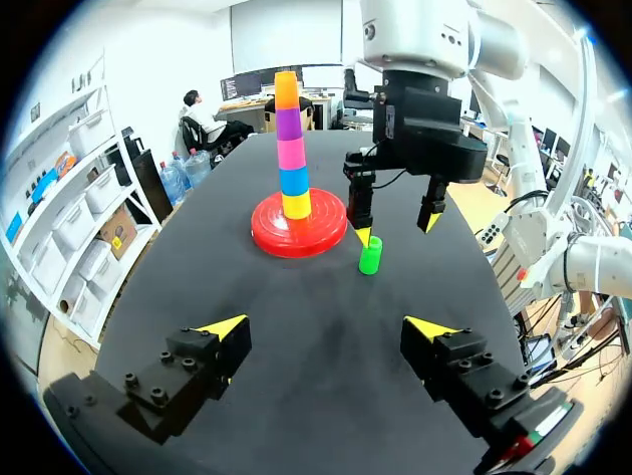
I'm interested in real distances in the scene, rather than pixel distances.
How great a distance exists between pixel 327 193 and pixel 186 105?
264.3cm

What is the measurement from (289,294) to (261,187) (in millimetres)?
310

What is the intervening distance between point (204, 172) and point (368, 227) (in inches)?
88.33

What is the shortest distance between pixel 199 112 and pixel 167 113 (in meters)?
0.44

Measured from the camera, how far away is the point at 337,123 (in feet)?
8.37

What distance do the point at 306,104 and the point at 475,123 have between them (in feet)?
6.91

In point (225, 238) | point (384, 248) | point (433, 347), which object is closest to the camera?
point (433, 347)

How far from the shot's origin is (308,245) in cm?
31.7

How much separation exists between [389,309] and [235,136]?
8.890ft

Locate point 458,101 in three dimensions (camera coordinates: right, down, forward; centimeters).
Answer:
(12.2, -12.0, 12.4)

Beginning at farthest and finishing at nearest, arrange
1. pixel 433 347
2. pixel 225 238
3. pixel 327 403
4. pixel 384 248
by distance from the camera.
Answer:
pixel 225 238 → pixel 384 248 → pixel 327 403 → pixel 433 347

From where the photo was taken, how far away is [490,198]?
1906 mm

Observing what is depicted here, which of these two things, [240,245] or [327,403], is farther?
[240,245]

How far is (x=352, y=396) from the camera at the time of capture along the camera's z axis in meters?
0.17

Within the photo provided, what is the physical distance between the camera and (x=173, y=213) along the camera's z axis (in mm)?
1818

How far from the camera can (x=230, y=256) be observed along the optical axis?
0.33 metres

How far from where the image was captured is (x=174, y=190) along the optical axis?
188.1cm

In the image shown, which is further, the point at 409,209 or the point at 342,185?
the point at 342,185

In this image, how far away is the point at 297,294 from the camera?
27.6 centimetres

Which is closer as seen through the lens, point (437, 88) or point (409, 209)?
point (437, 88)

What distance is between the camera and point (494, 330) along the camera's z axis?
0.20 metres

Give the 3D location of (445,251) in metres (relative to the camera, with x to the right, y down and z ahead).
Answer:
(0.224, 0.023, 0.317)

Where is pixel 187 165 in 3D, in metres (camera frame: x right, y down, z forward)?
(-1.369, -0.768, 1.847)
